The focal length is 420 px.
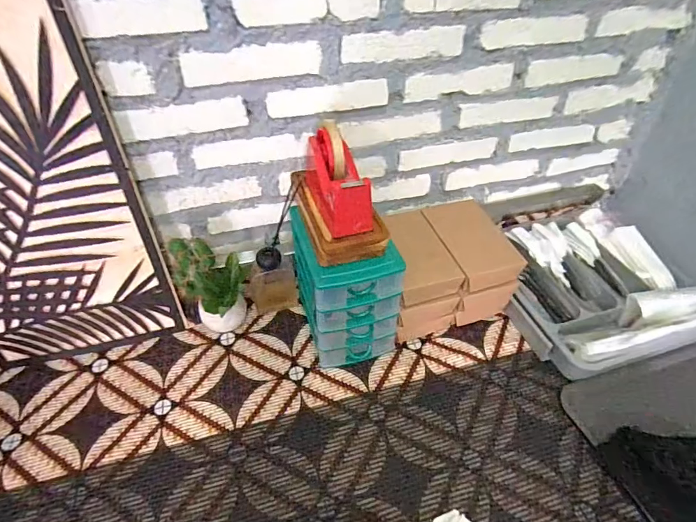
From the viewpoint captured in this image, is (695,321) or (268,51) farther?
(695,321)

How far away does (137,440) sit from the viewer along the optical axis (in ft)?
2.079

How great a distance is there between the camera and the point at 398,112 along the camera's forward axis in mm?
699

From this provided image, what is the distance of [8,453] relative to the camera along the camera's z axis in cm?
61.9

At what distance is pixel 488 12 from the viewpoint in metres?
0.639

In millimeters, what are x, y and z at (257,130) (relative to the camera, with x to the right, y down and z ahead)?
(-140, -202, 653)

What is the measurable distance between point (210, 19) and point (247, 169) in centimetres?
21.9

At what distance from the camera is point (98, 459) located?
2.009 ft

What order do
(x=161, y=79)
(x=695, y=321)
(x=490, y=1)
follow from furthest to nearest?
1. (x=695, y=321)
2. (x=490, y=1)
3. (x=161, y=79)

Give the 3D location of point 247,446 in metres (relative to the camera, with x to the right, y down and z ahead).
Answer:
(-0.149, 0.273, 0.621)

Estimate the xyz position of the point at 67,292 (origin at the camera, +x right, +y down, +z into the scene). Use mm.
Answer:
(-449, 50, 676)

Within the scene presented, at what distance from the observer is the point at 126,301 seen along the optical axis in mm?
716

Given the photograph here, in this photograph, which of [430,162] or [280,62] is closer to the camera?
[280,62]

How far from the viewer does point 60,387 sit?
2.295 ft

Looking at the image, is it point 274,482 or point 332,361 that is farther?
point 332,361

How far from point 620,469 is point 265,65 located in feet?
2.429

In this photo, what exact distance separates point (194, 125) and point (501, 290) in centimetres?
57.8

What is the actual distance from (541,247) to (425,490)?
1.702ft

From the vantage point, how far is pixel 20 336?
0.707m

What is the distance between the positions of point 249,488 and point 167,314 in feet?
1.113

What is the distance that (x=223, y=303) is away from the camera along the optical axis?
0.736 metres

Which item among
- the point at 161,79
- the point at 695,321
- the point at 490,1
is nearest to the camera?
the point at 161,79

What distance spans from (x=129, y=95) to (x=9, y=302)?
0.381 meters
